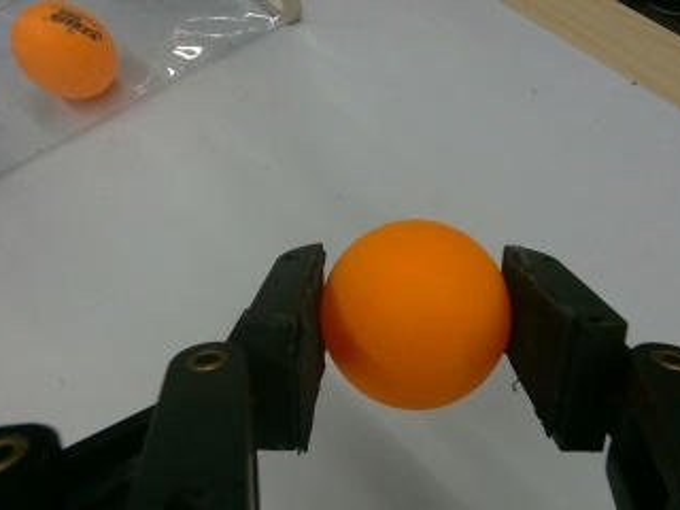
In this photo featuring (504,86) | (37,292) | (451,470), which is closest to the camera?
(451,470)

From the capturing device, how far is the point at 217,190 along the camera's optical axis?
0.21 meters

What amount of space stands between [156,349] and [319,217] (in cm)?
8.2

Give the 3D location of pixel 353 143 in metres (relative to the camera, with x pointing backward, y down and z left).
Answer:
(-0.221, -0.053, -0.007)

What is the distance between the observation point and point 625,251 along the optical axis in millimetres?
193

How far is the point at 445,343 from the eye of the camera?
72 mm

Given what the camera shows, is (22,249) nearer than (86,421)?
No

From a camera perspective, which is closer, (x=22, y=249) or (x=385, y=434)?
(x=385, y=434)

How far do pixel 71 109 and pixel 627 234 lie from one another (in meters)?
0.27

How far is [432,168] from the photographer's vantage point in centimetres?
21.4

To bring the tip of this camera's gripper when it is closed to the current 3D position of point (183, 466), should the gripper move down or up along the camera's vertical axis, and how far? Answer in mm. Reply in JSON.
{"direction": "down", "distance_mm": 16}

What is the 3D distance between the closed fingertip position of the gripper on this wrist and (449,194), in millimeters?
107

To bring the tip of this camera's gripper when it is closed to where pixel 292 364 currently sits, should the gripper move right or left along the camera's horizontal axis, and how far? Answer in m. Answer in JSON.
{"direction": "left", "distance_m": 0.025}

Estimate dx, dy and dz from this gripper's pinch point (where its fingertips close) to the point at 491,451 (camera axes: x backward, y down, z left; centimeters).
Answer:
(-4.5, 6.2, -3.5)

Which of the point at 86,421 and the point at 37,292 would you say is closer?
the point at 86,421

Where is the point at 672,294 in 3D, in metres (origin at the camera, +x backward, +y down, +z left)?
(-0.183, 0.017, -0.140)

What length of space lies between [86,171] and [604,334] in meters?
0.22

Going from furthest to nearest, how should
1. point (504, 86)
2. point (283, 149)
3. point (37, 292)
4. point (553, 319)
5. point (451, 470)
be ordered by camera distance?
1. point (504, 86)
2. point (283, 149)
3. point (37, 292)
4. point (451, 470)
5. point (553, 319)

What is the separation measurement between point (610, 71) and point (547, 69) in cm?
3.7

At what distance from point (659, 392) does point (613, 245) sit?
161mm

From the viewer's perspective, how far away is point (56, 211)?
0.20 meters

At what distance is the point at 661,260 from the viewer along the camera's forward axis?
0.19 metres

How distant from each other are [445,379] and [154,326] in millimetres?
136

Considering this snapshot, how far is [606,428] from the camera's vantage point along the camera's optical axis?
70mm

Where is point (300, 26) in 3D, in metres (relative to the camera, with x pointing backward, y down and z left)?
(-0.261, -0.128, 0.022)

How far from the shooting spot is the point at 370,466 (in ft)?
0.51

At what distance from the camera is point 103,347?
175 millimetres
